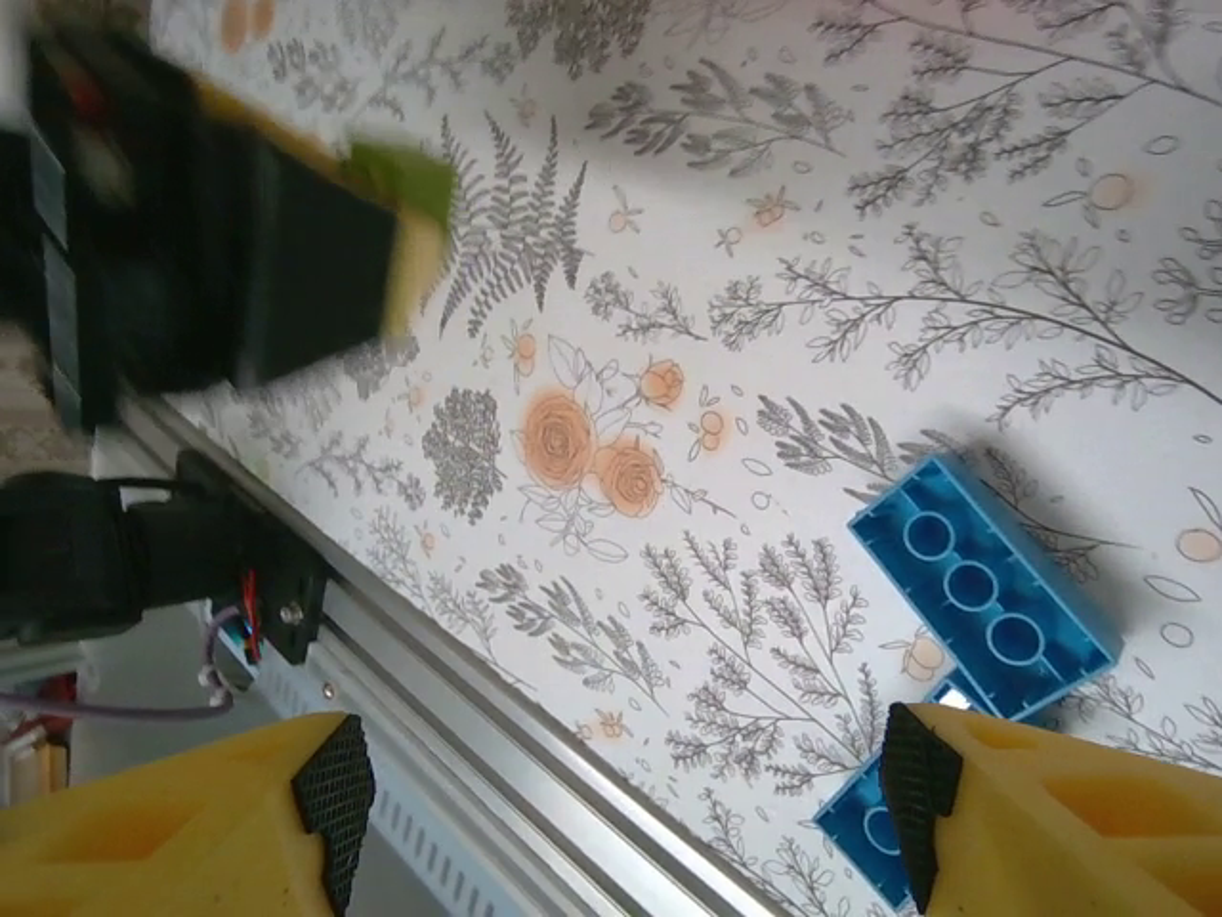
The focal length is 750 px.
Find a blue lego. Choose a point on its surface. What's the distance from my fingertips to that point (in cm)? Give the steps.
Where the fingertips would meet: pixel (626, 742), depth ≈ 9.3 cm
Blue lego: pixel (1024, 635), depth ≈ 18.4 cm
Ahead = object depth - fingertip depth = 18.4 - 9.3 = 9.1 cm
Right of the fingertips ≈ 10.0 cm
Down from the fingertips ≈ 0.8 cm
Total distance = sqrt(ahead^2 + right^2 + down^2) = sqrt(9.1^2 + 10.0^2 + 0.8^2) = 13.5 cm
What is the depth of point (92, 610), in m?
0.386
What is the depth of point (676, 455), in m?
0.272
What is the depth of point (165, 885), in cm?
5.6
